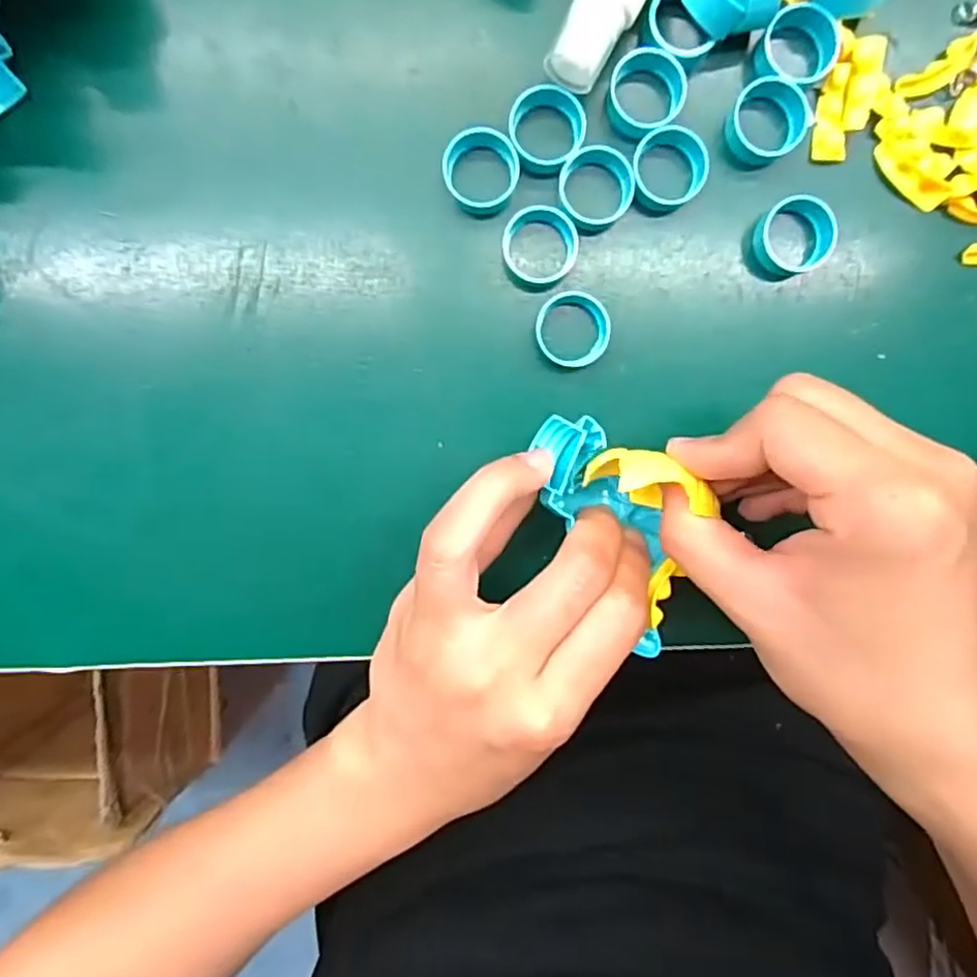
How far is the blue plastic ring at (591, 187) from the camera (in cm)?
23.1
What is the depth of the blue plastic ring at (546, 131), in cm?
22.7
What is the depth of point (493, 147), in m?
0.22
